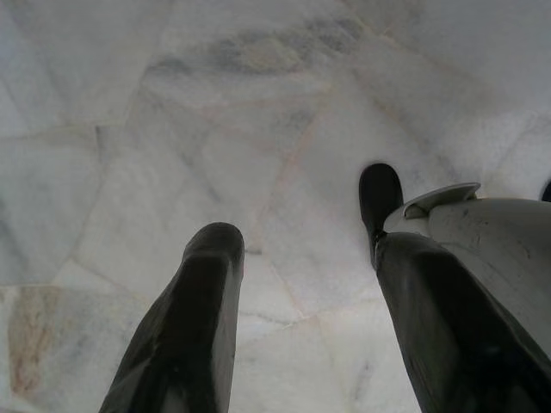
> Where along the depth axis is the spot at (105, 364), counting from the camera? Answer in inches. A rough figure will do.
Around 29 inches.
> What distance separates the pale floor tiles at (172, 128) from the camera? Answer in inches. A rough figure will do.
Around 26 inches.
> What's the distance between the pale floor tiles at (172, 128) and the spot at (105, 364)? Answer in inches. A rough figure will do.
Around 21 inches.
